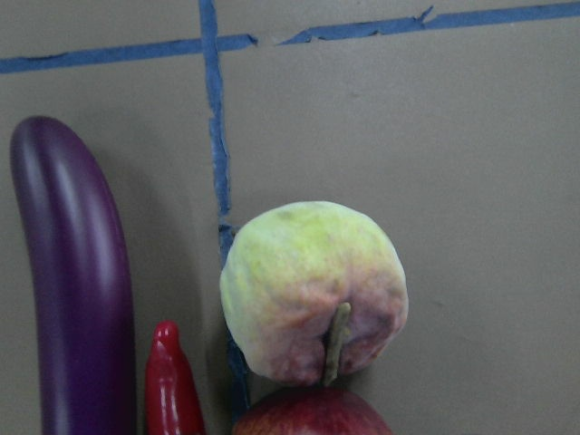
Width of the fruit at pixel column 306, row 257 please. It's about 75 millimetres across.
Guess how far the fruit at pixel column 306, row 257 is from the lens. Around 158 millimetres.
